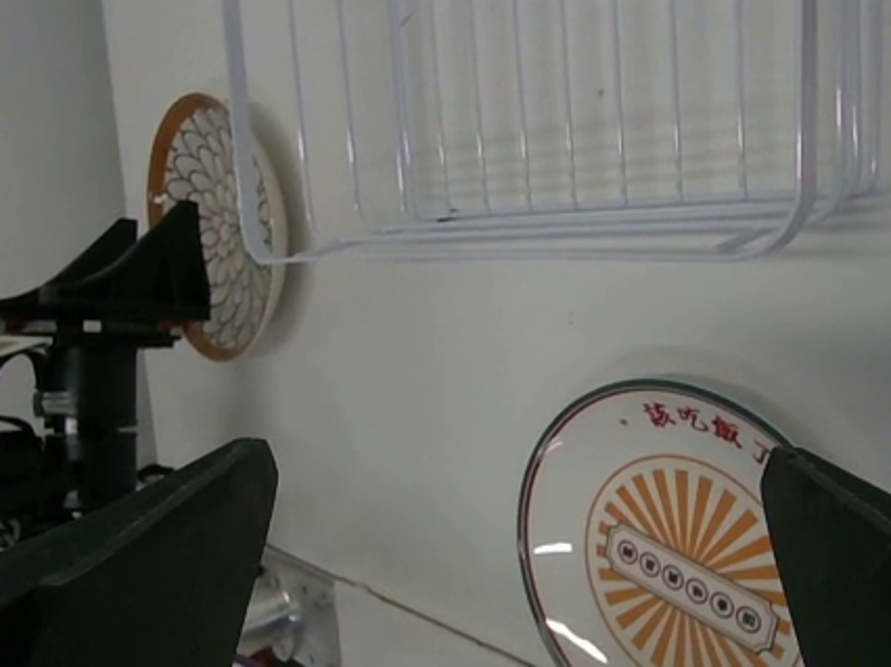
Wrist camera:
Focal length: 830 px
Input: Would a 600 millimetres advance of the TCP along its approach vector fall short of the rack @ 536,44? (Y/N)
Output: N.
Input: Fingertips to the sunburst plate @ 680,586, what's the distance? No need to be exact. Don't use digits.
Output: Two hundred seventy-nine millimetres.
Input: left or right to line up w/ the rack @ 536,44?
Output: Right.
